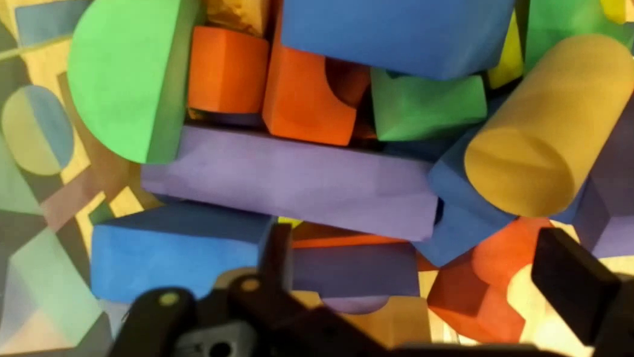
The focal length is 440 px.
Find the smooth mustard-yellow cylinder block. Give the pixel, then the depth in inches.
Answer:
(x=550, y=123), 5.8 inches
